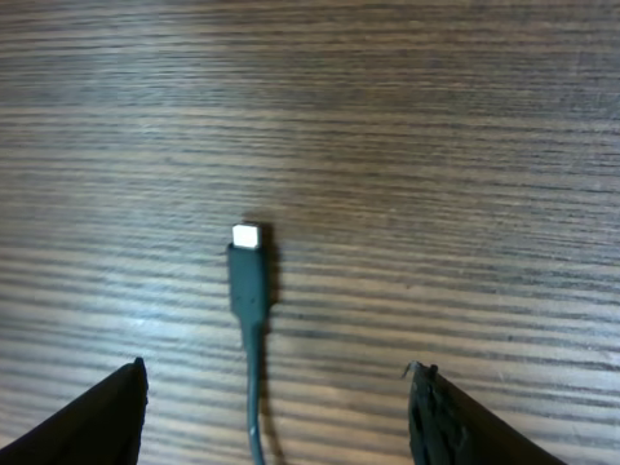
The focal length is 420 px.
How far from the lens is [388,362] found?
131mm

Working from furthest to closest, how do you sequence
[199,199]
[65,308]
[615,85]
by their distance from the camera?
1. [65,308]
2. [199,199]
3. [615,85]

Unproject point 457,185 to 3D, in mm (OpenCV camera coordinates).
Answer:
(38, -12, 110)

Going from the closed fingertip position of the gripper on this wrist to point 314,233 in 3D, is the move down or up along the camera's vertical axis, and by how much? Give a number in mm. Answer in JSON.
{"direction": "up", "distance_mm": 34}

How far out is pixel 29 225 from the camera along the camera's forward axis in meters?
0.134

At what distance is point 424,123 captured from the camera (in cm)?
10.6

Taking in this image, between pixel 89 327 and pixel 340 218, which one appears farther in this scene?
pixel 89 327

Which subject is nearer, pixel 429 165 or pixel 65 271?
pixel 429 165

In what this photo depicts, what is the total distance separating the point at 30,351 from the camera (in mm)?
155

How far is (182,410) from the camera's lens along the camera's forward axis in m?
0.152

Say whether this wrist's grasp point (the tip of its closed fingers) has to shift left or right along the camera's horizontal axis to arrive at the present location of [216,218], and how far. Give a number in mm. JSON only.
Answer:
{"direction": "left", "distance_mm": 21}

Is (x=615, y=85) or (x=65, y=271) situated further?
(x=65, y=271)

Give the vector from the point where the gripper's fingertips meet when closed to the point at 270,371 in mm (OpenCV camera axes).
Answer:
(-6, 12, 45)

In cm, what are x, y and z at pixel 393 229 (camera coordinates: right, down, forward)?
(2.2, -0.1, 11.7)

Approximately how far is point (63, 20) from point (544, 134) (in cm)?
12.8

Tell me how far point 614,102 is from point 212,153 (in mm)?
98

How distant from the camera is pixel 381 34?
10.0 cm

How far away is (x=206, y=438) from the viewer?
155mm

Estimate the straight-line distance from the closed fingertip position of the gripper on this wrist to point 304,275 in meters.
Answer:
0.038

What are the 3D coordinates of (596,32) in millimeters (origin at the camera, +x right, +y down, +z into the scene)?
(62, -43, 95)

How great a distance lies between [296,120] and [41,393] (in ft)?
0.496

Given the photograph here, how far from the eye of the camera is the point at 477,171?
0.108 meters

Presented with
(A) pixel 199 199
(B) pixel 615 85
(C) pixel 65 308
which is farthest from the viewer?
(C) pixel 65 308

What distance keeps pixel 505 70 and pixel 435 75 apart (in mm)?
15

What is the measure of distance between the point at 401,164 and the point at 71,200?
10.2 cm

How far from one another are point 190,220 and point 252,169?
0.026 metres

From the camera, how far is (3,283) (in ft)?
0.475
